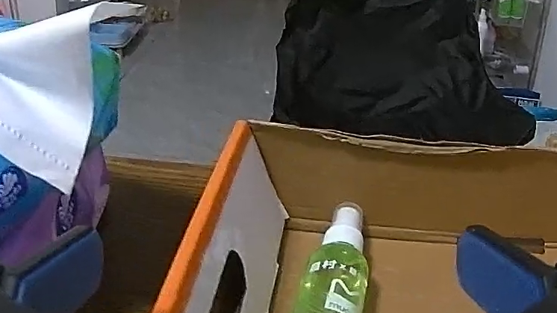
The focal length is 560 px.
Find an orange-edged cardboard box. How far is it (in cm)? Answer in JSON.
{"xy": [202, 215], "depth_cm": 22.4}
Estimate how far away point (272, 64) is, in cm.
257.7
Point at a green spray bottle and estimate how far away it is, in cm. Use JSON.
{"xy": [328, 298], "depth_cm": 23.8}
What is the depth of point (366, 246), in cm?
31.7
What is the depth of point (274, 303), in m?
0.271
